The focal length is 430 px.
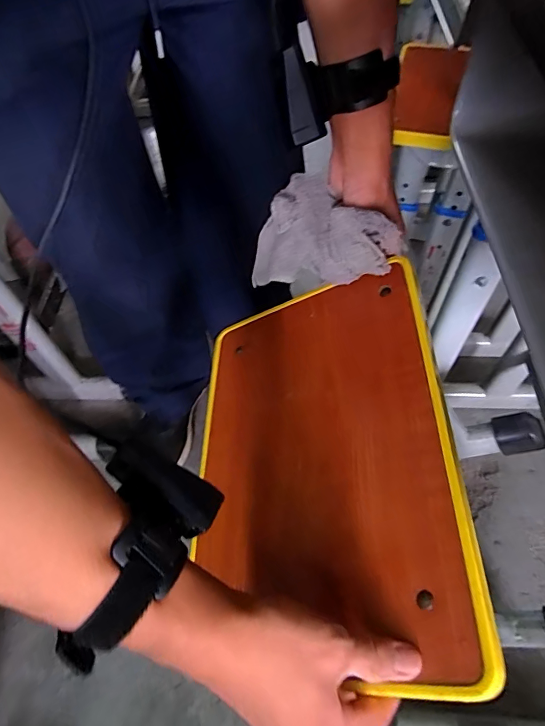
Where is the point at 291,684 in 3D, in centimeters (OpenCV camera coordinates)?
(1.0, 16.7, 22.3)

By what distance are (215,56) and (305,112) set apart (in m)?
0.152

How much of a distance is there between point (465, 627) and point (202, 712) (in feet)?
1.841

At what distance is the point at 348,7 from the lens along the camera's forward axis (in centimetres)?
31.1

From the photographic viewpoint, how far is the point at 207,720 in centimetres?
62.1

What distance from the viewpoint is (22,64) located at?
359 millimetres

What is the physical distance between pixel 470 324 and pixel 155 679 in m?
0.706

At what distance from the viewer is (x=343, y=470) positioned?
34.1cm

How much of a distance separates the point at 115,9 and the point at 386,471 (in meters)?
0.450

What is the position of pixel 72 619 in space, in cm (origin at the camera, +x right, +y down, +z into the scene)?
(-8.7, 11.2, 18.7)

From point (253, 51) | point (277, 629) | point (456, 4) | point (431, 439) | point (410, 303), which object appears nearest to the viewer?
point (277, 629)

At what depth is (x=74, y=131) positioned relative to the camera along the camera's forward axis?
1.292 ft

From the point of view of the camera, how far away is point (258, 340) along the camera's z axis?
1.574 ft

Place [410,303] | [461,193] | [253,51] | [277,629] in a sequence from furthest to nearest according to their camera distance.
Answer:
1. [461,193]
2. [253,51]
3. [410,303]
4. [277,629]

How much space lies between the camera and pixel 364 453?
1.106 ft

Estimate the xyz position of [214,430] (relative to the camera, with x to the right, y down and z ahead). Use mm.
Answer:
(-60, 70, 444)

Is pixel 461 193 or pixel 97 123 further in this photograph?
pixel 461 193

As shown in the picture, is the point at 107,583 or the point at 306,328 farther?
the point at 306,328

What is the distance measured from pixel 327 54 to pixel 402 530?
1.176ft

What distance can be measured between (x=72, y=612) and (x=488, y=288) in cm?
58.6

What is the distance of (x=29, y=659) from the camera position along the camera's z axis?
0.659 m

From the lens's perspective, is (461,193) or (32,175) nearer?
(32,175)

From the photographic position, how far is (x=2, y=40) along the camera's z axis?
347 millimetres
